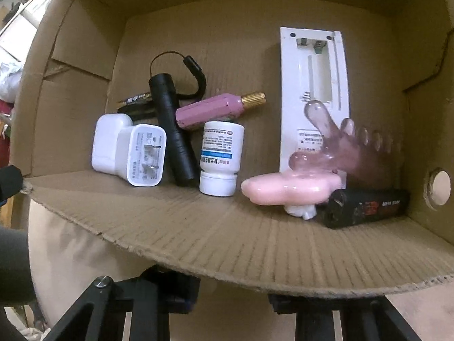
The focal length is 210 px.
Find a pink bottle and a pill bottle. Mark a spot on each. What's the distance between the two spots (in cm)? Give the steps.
Pink bottle: pixel (223, 107), depth: about 12.7 cm
Pill bottle: pixel (223, 137), depth: about 12.7 cm
Gap across the image: about 2.0 cm
Depth gap = 12.7 - 12.7 = 0.0 cm
Straight-line distance = sqrt(gap across the image^2 + depth gap^2) = sqrt(2.0^2 + 0.0^2) = 2.0 cm
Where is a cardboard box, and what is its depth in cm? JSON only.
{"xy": [215, 0], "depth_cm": 14.2}
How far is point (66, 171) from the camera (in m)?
0.142
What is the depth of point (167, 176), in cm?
15.1
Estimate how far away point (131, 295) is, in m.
0.064
